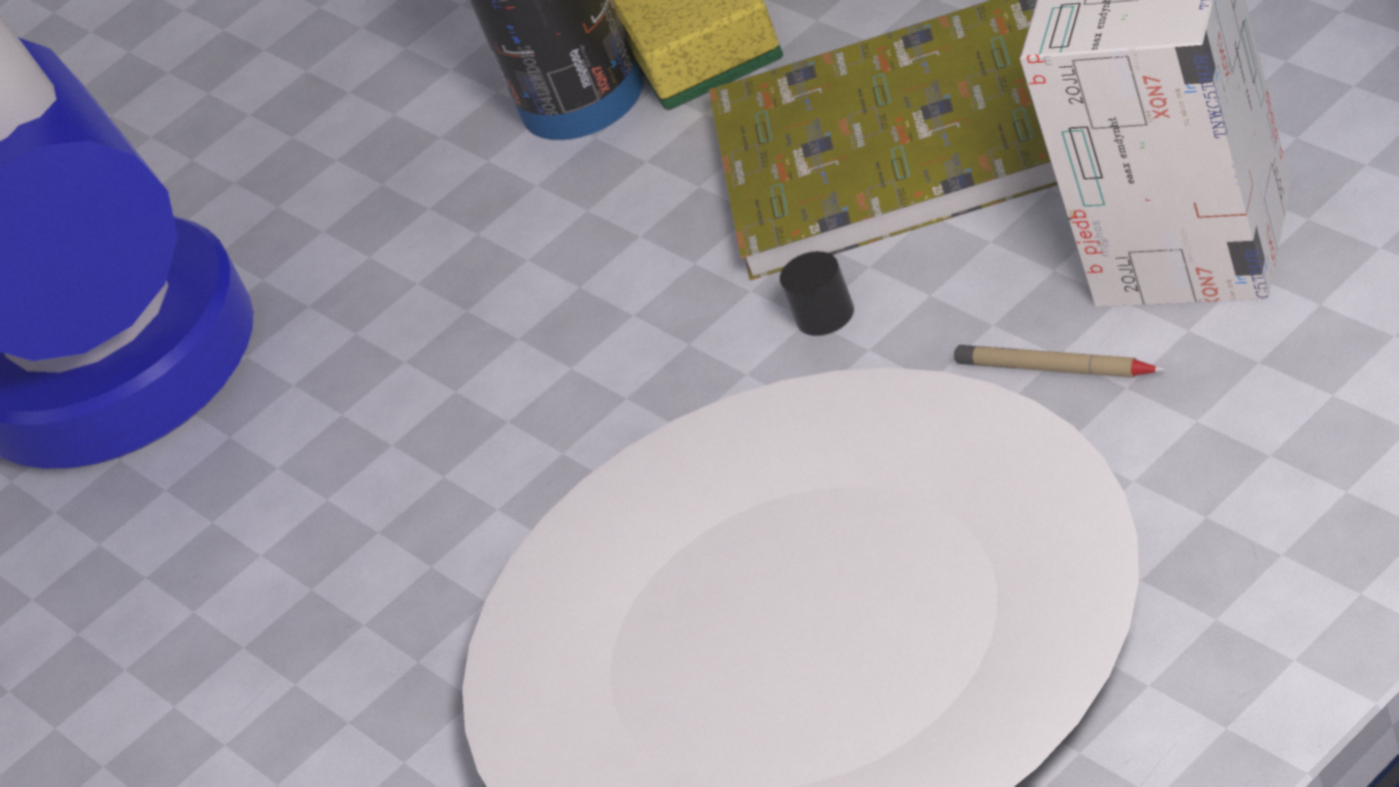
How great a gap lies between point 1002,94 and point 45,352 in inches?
16.53

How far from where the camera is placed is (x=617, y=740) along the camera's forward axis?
4.101 ft

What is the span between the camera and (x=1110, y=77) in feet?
4.147

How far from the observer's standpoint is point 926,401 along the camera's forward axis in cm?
132.1

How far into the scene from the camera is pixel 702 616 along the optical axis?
128.6cm

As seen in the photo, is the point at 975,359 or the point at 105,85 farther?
the point at 105,85

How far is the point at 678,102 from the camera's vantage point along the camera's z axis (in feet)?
5.025

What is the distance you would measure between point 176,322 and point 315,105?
192 millimetres

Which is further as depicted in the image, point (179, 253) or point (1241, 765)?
point (179, 253)

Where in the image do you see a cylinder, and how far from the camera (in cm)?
(816, 293), 137.4 cm

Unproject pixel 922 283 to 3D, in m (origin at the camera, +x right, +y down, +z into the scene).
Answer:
(0.092, -0.045, 1.394)

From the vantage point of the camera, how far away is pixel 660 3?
1539 mm

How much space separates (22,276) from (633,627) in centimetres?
31.3

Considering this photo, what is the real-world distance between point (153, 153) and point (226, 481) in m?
0.259

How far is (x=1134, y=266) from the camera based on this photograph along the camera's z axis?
132.9cm

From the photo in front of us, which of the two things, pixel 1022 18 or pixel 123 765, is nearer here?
pixel 123 765

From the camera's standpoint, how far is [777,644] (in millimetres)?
1263

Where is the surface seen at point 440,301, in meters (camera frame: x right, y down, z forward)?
(-0.113, -0.040, 1.483)

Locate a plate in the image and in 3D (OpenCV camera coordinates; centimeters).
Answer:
[811, 596], at (4.2, 7.6, 127.6)
